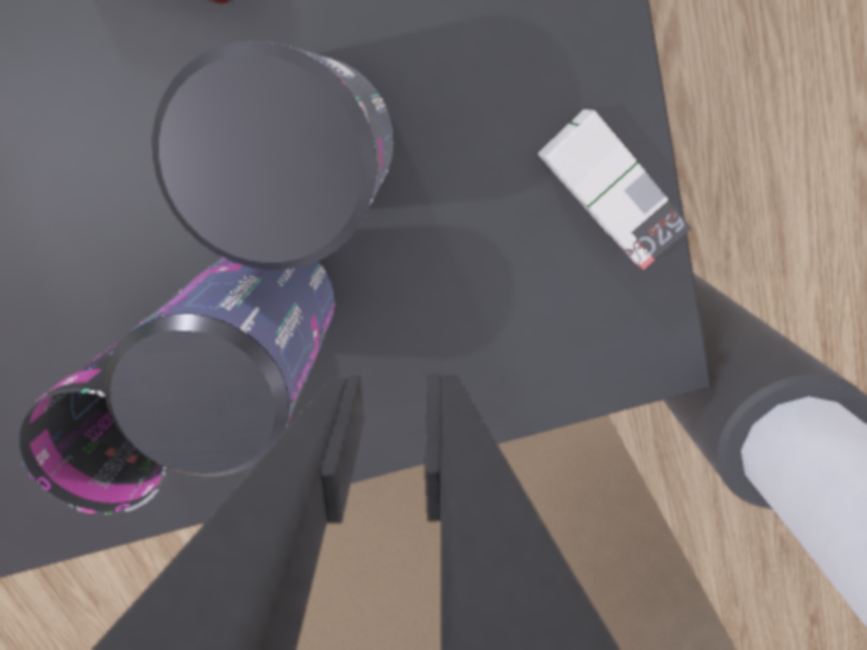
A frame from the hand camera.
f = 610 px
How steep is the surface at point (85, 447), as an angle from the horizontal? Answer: approx. 88°
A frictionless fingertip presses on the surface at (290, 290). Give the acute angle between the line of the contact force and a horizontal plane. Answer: approx. 0°
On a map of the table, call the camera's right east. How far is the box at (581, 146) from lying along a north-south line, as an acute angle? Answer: approx. 43°
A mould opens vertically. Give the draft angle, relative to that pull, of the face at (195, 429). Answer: approx. 90°
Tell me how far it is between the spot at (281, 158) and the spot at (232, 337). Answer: approx. 6.3 cm
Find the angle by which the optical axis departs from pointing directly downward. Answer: approx. 21°
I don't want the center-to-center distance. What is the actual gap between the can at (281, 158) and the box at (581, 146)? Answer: approx. 7.2 cm
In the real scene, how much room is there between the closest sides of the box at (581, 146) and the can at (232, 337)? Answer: approx. 12.4 cm
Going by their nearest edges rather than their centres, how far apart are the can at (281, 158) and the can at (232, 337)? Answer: approx. 1.7 cm
